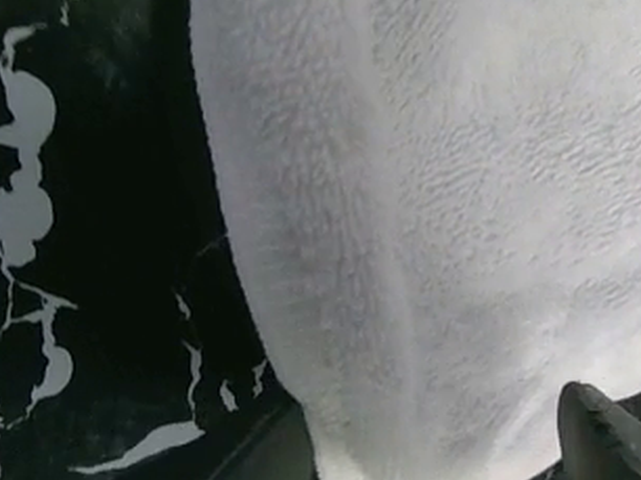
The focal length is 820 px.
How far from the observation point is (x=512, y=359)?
0.162 meters

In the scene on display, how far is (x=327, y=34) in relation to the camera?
0.129 m

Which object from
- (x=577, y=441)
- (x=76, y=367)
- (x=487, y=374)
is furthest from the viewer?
(x=487, y=374)

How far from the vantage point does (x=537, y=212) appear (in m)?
0.151

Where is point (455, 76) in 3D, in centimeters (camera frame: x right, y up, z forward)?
(2.3, 2.7, 13.7)

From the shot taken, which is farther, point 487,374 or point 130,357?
point 487,374

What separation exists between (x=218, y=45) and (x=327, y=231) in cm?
3.5

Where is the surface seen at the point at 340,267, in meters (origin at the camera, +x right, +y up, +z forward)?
(0.004, -0.005, 0.144)

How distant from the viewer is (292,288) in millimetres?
143

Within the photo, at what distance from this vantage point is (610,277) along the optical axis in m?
0.162

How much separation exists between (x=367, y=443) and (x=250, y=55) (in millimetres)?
77

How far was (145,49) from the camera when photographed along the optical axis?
125mm

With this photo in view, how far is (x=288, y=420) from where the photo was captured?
12.4 centimetres

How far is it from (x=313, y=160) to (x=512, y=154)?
0.121ft

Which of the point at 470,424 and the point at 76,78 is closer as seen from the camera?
the point at 76,78

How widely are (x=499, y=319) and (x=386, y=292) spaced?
0.084 feet

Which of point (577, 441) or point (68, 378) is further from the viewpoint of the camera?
point (68, 378)

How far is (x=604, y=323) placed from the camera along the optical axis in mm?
167

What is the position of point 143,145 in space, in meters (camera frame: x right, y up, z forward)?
(-0.026, 0.014, 0.129)

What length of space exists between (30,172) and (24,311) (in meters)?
0.022

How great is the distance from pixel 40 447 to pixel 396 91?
0.084 meters

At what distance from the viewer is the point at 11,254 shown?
129 millimetres

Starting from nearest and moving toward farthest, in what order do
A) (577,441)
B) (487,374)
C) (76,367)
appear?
(577,441) → (76,367) → (487,374)
